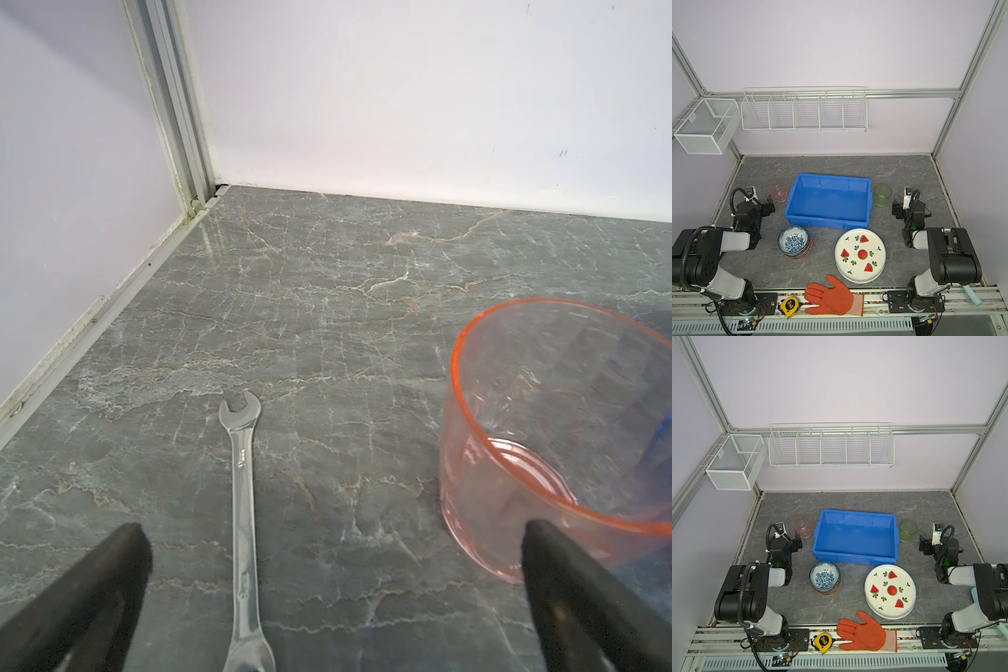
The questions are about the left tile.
Question: sideways offset the steel wrench located at <242, 511> vs gripper
Use centimeters.
Answer: left 4.0

Question: What's the approach-axis offset to the steel wrench located at <242, 511> from the fingertips (centimeters)? Number only.
Answer: 7.0

